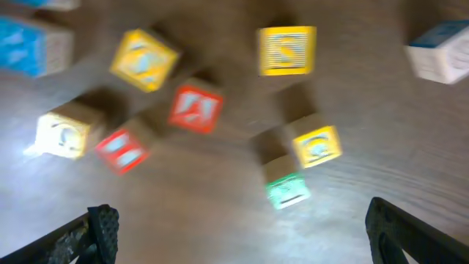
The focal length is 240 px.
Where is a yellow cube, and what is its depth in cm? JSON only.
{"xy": [287, 50], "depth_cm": 15.6}
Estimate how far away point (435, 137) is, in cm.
22.0
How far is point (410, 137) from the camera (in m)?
0.22
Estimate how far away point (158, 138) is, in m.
0.21
